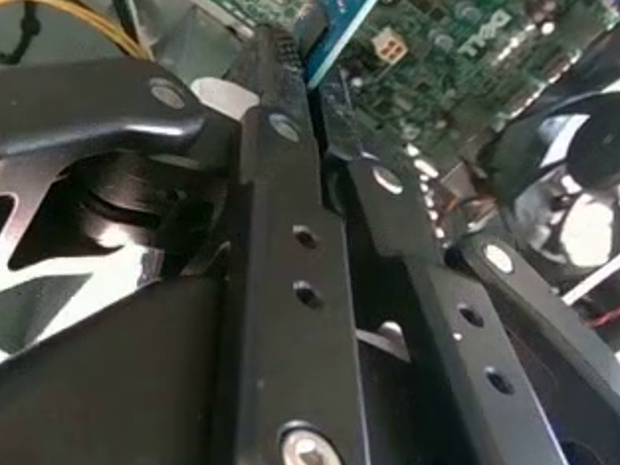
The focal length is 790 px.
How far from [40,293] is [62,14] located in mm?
136

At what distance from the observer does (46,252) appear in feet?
0.351

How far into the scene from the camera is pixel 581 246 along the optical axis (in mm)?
270

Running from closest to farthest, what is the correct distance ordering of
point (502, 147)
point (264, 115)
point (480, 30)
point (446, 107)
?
point (264, 115) < point (502, 147) < point (480, 30) < point (446, 107)

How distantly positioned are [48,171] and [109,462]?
4.3 centimetres

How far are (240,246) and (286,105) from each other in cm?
4.7

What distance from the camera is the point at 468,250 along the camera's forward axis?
0.402 ft

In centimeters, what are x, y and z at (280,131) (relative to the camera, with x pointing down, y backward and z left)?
(-1.6, -12.2, 0.5)

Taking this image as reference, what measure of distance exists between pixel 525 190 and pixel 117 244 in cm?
22.4

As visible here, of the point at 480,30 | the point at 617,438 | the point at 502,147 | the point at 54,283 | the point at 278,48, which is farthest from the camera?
the point at 480,30

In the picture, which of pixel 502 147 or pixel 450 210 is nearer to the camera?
pixel 502 147

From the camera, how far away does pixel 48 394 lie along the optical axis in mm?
70

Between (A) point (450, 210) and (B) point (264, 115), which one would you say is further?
(A) point (450, 210)

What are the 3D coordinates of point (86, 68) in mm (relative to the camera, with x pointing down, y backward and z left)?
(-23, -107, 32)

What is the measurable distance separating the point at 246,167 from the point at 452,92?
0.916ft

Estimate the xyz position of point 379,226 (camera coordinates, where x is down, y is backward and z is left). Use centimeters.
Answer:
(-0.1, -11.5, -1.0)

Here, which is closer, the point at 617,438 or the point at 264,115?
the point at 617,438

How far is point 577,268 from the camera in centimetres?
26.2

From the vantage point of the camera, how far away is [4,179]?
9.0cm

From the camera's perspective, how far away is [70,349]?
0.247 feet

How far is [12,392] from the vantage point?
6.8 centimetres

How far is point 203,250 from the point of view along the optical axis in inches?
4.24

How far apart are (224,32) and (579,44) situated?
15.9 cm
